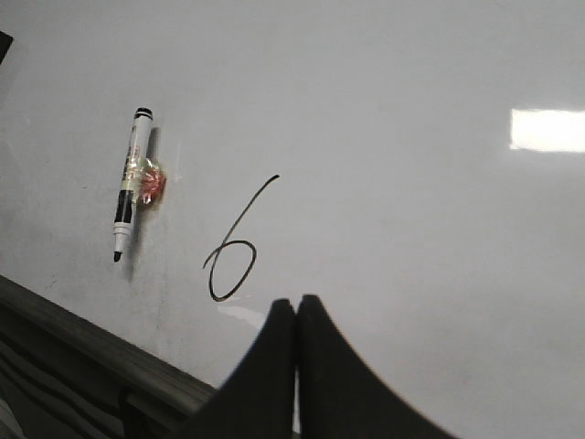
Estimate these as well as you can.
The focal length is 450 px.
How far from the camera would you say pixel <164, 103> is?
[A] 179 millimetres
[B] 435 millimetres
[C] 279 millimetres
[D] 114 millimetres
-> B
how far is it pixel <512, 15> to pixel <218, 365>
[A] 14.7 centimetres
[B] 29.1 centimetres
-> B
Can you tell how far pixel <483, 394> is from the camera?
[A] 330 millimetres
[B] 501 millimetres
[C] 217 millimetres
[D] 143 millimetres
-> C
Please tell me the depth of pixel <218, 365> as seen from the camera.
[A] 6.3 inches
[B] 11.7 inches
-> B
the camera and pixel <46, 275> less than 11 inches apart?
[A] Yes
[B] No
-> B
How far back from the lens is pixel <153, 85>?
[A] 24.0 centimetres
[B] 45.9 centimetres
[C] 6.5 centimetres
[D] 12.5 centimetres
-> B
